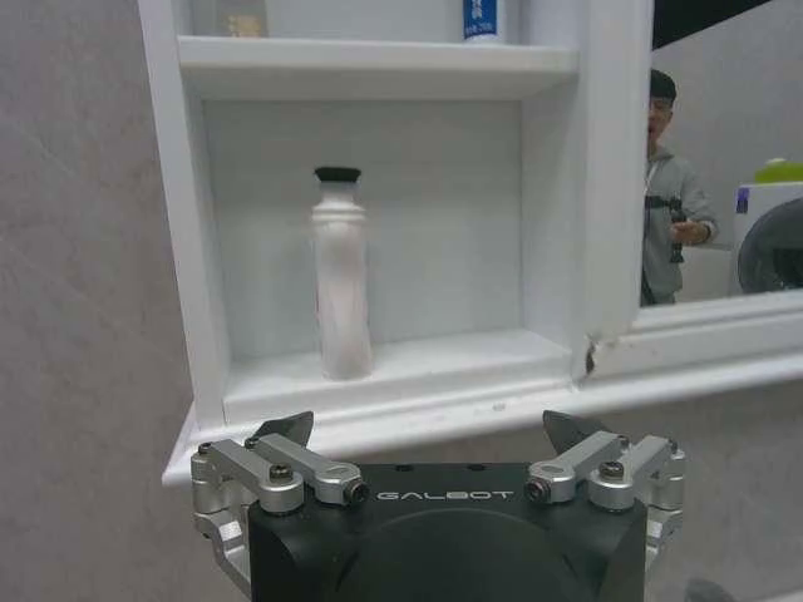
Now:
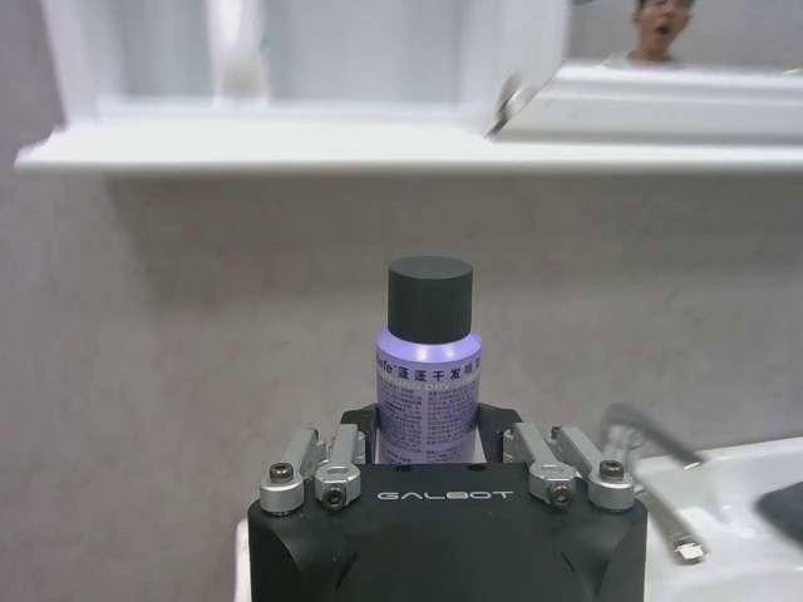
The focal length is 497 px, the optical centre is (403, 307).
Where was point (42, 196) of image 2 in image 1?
[150, 458]
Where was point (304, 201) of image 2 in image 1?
hidden
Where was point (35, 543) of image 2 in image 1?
out of view
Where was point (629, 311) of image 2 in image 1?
[696, 471]
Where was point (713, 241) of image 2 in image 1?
[766, 394]
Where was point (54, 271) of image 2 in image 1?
[160, 524]
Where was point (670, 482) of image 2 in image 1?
out of view
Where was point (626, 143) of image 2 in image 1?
[698, 364]
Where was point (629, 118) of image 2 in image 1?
[699, 345]
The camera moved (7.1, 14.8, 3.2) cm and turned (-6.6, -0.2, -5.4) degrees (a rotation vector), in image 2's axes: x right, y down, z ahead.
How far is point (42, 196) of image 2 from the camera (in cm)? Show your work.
In image 1: (150, 458)
Lens distortion: small
Corrected for the turn = (150, 458) rotated by (6.6, 0.2, 5.4) degrees = (148, 374)
Disparity in y = 374 - 196 = 178 px
Pixels from centre = 374 - 307 = 67 px
Depth = (focal length × move down - pixels from centre × move ahead) / disparity = (497 × 14.8 - 67 × 3.2) / 178 = (7355.6 - 214.4) / 178 = 7141.2 / 178 = 40.1 cm
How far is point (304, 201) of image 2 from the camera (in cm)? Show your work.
In image 1: hidden, so can't triangulate
Depth ≈ 43.8 cm
